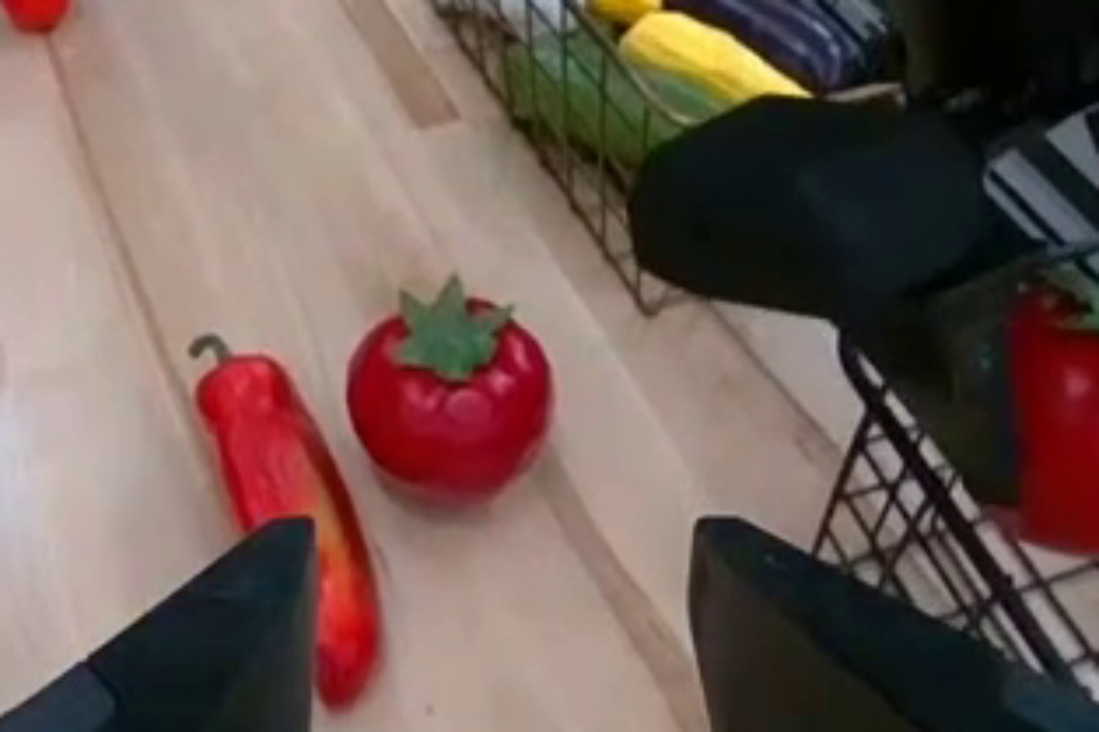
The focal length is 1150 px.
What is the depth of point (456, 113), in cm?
52.5
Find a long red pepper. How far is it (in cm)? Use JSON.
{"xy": [278, 474], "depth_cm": 36.7}
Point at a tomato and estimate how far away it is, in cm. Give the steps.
Pixel: (449, 380)
Edges: (379, 325), (523, 469)
Size in the image = √((523 − 379)² + (469 − 325)²) = 204 px
Real size ≈ 6.6 cm
Depth = focal length × real size / size in the image = 1150 × 6.6 / 204 = 37.2 cm
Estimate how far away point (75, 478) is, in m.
0.401
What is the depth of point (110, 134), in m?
0.505
